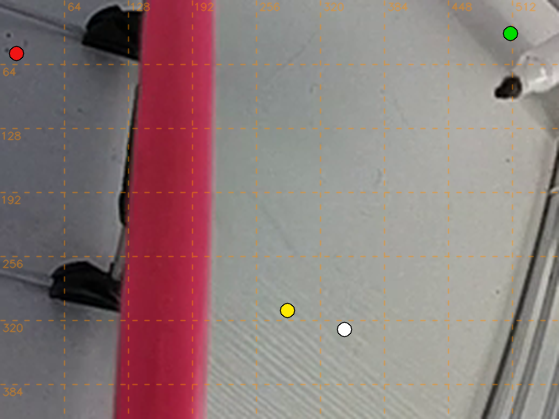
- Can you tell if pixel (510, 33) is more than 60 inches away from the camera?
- No.
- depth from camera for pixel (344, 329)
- 17.2 inches.
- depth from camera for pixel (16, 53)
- 15.3 inches.
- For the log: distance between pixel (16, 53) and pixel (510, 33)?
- 18.6 inches.
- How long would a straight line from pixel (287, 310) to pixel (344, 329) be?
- 1.6 inches.
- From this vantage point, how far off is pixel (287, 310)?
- 16.5 inches.
